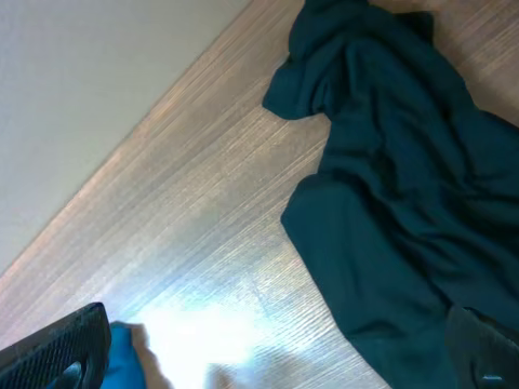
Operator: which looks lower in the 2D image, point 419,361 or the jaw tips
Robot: Point 419,361.
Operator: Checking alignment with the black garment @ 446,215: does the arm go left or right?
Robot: Right.
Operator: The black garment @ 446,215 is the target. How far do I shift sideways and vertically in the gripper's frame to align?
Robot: Right: 5.1in / down: 2.5in.
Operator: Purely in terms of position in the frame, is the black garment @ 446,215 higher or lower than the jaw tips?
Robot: Higher.
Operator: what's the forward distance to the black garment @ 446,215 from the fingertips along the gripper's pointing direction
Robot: About 7.2in.
